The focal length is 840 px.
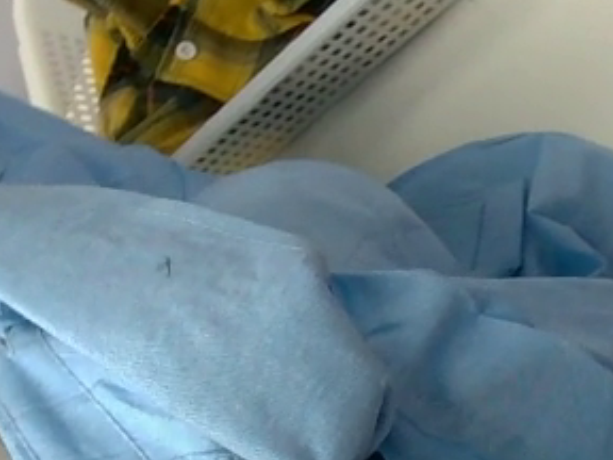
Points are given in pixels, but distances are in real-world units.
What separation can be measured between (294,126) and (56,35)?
231 millimetres

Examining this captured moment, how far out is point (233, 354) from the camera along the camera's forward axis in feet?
0.478

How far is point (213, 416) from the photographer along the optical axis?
0.137 meters

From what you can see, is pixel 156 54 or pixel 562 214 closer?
pixel 562 214

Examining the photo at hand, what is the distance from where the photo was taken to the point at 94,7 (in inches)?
24.90

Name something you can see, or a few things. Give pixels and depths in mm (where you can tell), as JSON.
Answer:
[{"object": "container", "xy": [348, 26], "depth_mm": 512}, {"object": "light blue shirt", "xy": [516, 401]}]

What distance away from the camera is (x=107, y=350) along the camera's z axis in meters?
0.156

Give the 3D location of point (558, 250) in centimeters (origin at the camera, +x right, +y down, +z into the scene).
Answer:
(13.1, 1.1, 42.8)

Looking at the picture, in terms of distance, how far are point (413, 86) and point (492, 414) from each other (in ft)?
1.357

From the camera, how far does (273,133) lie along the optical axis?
591 mm

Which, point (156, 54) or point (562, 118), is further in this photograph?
point (156, 54)

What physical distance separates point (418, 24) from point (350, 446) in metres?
0.466

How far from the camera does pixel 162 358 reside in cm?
15.0

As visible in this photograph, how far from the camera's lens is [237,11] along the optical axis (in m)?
0.588

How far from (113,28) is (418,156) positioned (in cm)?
24.3

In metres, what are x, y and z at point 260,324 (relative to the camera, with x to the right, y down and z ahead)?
(-0.008, 0.017, 0.149)

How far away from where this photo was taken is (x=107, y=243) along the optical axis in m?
0.179

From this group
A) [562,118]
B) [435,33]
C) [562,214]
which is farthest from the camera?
[435,33]
